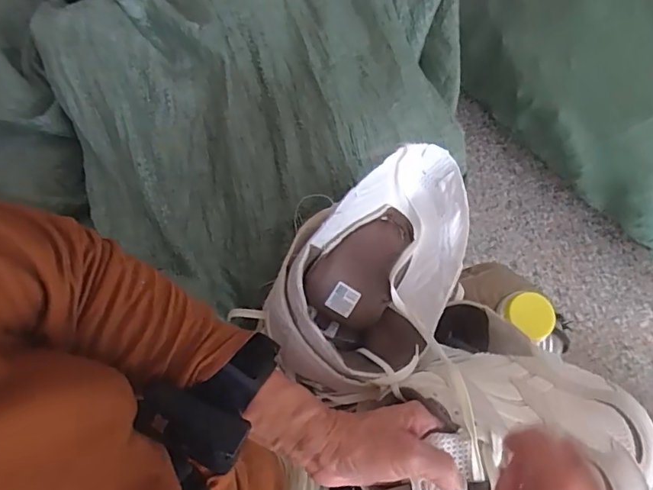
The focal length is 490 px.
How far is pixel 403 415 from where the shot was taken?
0.36m

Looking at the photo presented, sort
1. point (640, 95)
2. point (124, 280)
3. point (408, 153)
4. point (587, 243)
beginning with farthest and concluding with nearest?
1. point (587, 243)
2. point (640, 95)
3. point (408, 153)
4. point (124, 280)

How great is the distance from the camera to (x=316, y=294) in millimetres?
450

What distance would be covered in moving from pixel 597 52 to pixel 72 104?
806 mm

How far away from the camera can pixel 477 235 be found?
1.00 metres

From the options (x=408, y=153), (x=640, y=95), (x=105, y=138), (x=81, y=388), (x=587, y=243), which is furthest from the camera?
(x=587, y=243)

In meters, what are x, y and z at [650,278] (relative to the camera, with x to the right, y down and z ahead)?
(0.672, 0.071, 0.962)

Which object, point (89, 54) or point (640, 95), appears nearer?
point (89, 54)

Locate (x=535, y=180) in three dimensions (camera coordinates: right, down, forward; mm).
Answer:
(457, -141, 1035)

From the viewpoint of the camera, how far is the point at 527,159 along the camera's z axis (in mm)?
1042

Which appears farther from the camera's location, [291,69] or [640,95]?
[640,95]

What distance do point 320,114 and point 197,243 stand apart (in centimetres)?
18.7

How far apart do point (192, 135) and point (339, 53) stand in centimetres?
18.4

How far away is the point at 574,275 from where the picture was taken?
0.97 m

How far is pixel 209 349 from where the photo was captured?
347 mm

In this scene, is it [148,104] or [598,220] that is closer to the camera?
[148,104]

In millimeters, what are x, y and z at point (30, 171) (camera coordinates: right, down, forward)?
(-292, -73, 514)

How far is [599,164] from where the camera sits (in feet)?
2.68

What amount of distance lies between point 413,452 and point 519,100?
0.76m

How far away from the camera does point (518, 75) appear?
0.89 m

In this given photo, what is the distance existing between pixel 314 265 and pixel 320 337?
74 mm

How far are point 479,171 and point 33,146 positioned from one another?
0.83m

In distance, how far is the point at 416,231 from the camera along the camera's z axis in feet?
1.49
